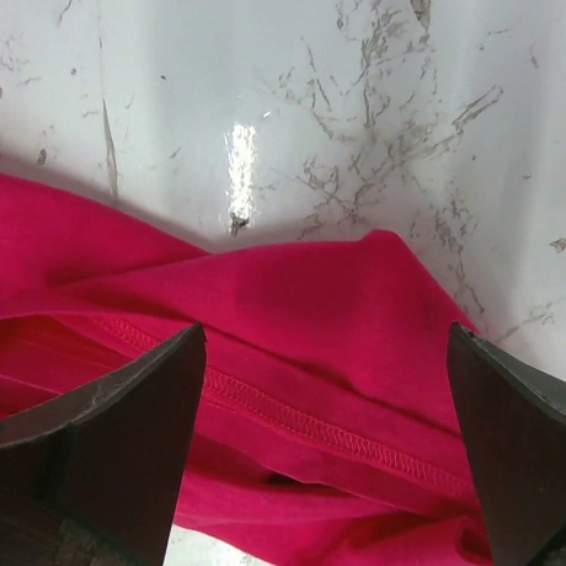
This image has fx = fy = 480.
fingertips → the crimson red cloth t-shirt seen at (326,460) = 5.4 cm.
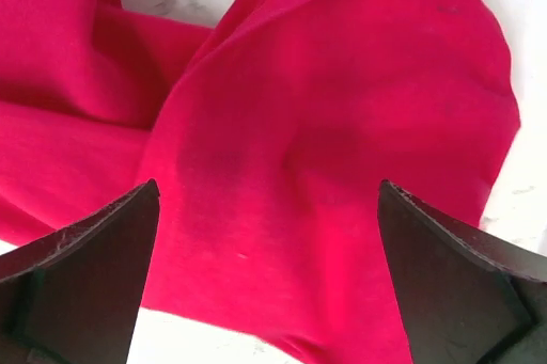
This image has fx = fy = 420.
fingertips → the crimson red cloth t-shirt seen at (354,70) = 8.6 cm.
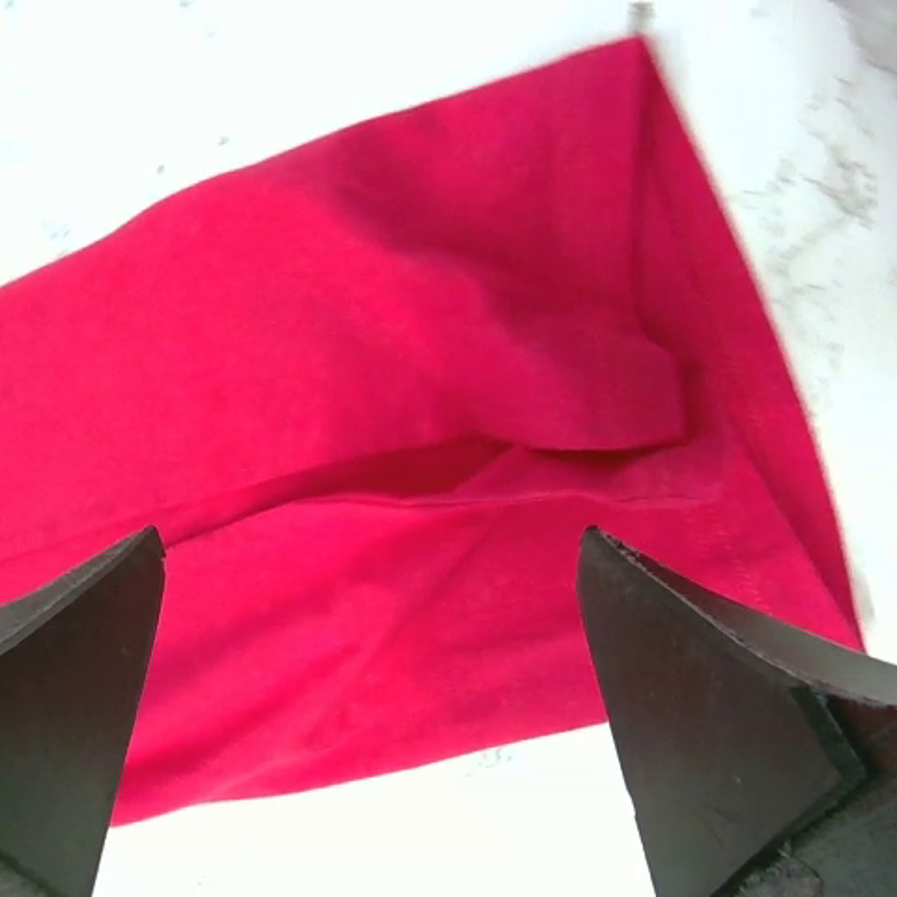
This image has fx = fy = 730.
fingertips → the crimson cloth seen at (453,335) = 10.1 cm.
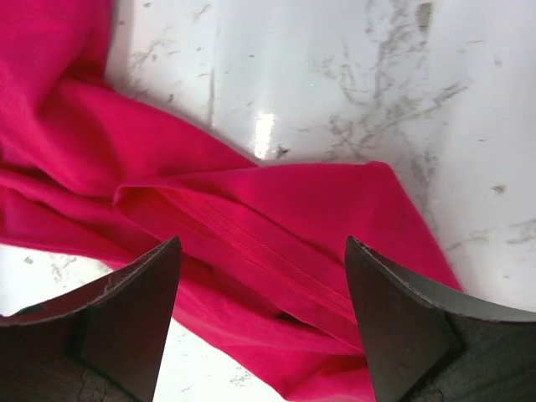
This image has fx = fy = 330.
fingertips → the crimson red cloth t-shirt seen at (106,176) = 14.3 cm.
